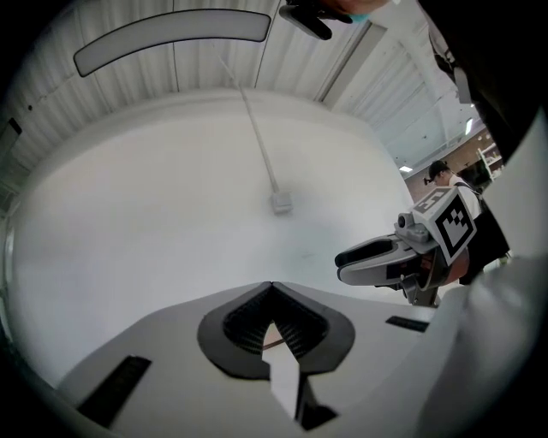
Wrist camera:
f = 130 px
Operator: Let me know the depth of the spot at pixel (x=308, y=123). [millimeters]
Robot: 903 mm.
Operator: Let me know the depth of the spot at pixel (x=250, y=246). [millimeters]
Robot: 511 mm.
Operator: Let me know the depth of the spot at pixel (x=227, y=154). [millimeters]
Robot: 611 mm.
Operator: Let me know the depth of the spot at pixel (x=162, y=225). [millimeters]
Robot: 437 mm.
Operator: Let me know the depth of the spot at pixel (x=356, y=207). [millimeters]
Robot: 756 mm.
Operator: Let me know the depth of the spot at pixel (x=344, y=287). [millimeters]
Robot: 572 mm.
